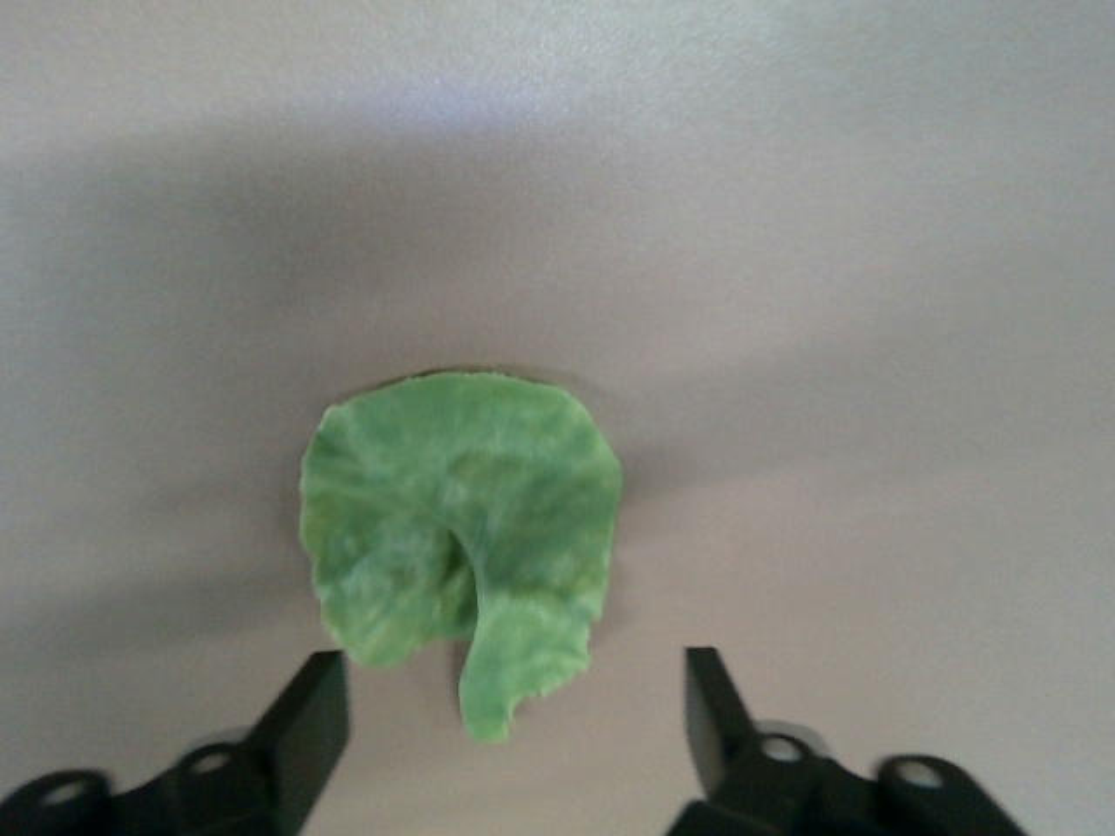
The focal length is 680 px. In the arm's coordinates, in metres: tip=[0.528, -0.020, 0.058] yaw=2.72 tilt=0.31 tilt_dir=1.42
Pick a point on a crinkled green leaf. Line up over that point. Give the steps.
Crinkled green leaf: pixel (462, 492)
Going straight down, the gripper lands at: (510, 520)
Offset right in the picture: about -0.015 m
Offset up in the picture: about 0.011 m
Picture right, in the arm's axes = (cos(yaw), sin(yaw)) = (cos(2.72), sin(2.72)) = (-0.912, 0.409)
Picture up, in the arm's axes = (-sin(yaw), cos(yaw)) = (-0.409, -0.912)
Move = offset right * picture right + offset up * picture up = -0.015 * (-0.912, 0.409) + 0.011 * (-0.409, -0.912) = (0.009, -0.016) m
Goal = tip + move = (0.528, -0.020) + (0.009, -0.016) = (0.537, -0.036) m
Distance to move = sqrt(0.009^2 + (-0.016)^2) = 0.018 m
Lined up already (within 0.02 m)? 0.018 < 0.02, so yes
